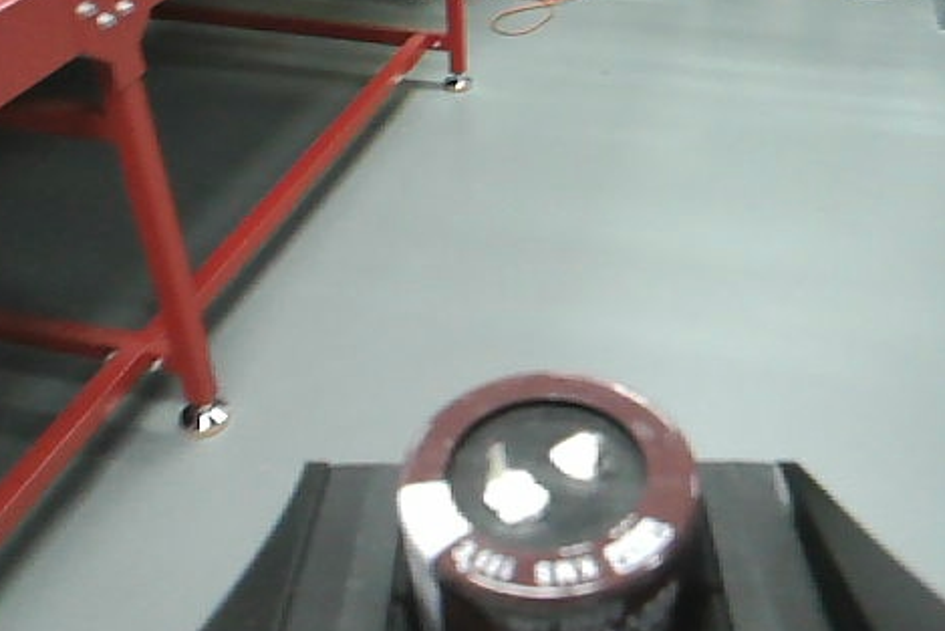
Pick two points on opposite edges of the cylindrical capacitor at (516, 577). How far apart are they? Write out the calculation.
Physical size ≈ 2.6 cm
Edge pixels: (414, 577), (682, 577)
Size in pixels = 682 − 414 = 268 px
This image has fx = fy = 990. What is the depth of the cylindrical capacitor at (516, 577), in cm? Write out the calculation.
Distance = focal length × physical size ÷ size in pixels = 990 × 2.6 ÷ 268 = 9.6 cm
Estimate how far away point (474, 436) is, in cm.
10.6
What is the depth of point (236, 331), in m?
1.815
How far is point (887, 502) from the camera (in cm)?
150.3
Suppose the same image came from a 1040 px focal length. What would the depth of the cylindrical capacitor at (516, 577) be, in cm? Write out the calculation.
Distance = focal length × physical size ÷ size in pixels = 1040 × 2.6 ÷ 268 = 10.1 cm
